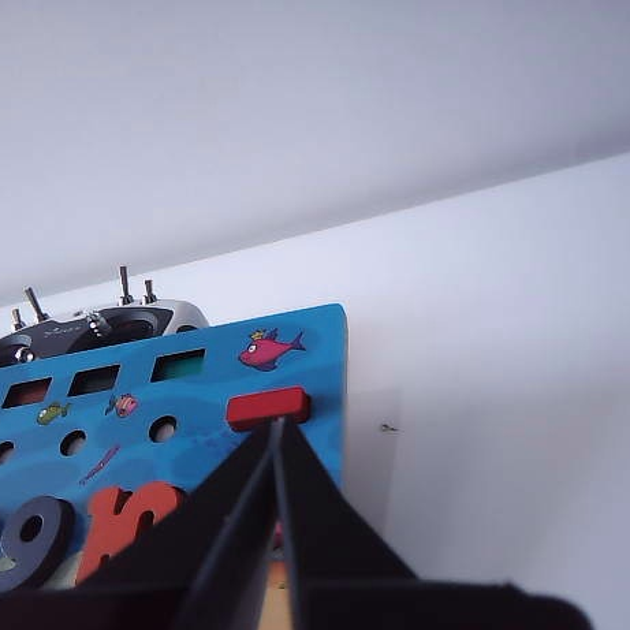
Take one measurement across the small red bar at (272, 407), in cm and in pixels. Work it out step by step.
Real size ≈ 3.4 cm
Opposite edges: (226, 415), (309, 402)
Size in the image = √((309 - 226)² + (415 - 402)²) = 84 px
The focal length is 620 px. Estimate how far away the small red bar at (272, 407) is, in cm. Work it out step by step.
Distance from the camera = focal length × real size / size in the image = 620 × 3.4 / 84 = 25.1 cm
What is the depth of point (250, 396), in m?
0.251
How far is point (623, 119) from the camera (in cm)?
51.3
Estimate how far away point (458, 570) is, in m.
0.228
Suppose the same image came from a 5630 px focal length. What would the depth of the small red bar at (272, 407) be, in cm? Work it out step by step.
Distance from the camera = focal length × real size / size in the image = 5630 × 3.4 / 84 = 227.9 cm
